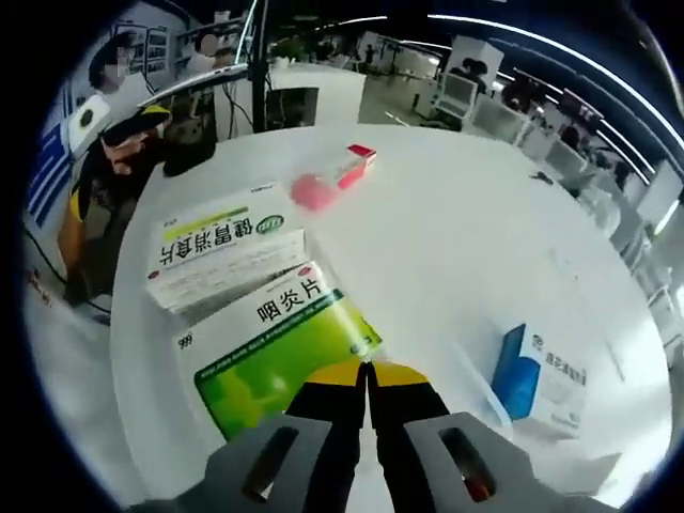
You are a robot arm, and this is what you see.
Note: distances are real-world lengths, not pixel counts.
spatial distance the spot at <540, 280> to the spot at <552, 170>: 2140 millimetres.
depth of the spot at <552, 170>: 1476 millimetres.
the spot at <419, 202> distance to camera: 286 millimetres.
